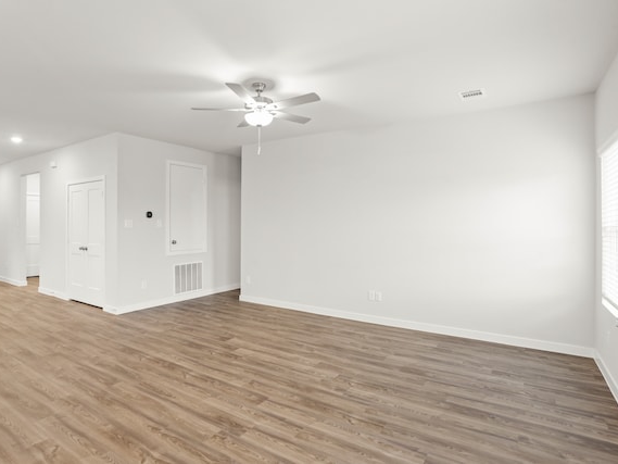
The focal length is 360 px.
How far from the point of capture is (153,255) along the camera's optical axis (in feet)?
18.5

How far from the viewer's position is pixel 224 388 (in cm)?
289

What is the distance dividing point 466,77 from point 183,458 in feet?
12.1

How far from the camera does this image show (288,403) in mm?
2674

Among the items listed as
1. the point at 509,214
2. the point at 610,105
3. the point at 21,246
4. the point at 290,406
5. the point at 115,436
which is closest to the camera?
the point at 115,436

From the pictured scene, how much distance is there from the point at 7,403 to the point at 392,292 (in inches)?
160

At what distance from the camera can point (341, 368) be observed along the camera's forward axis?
3.35 metres

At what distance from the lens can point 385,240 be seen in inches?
192

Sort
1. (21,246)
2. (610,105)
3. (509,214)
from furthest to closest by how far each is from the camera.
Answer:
(21,246) > (509,214) > (610,105)

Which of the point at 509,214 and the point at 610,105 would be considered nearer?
the point at 610,105

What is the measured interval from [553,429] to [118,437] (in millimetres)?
2823

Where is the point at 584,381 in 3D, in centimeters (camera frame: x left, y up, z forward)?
(-237, -129, 314)

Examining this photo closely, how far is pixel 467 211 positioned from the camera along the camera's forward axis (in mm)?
4331

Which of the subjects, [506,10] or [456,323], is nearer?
[506,10]

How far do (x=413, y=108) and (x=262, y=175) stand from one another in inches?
108

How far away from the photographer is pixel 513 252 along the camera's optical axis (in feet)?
13.4

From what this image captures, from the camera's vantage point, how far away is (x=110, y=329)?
441 centimetres

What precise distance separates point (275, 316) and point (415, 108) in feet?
11.0

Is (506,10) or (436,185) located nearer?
(506,10)

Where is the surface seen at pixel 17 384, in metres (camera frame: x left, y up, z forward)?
(2.44, -1.27, 2.90)

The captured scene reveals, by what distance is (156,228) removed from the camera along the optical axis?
5686 millimetres

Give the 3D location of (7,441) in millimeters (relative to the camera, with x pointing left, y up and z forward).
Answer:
(1864, -1293, 2131)

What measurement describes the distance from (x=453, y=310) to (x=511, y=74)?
8.68ft
